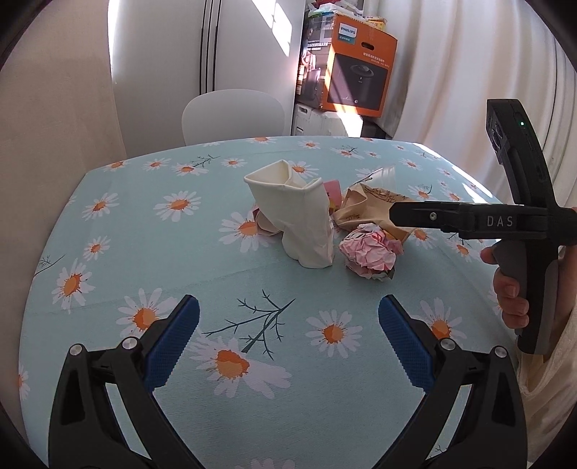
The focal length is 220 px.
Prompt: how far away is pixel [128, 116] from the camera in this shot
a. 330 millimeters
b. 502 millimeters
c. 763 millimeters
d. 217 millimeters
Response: c

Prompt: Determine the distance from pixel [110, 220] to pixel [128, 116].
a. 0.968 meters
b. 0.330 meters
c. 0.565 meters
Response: a

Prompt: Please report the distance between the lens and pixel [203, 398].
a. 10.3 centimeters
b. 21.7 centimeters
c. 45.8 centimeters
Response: a

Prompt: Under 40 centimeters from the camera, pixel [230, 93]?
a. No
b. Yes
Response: a

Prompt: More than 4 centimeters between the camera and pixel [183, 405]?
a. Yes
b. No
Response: a

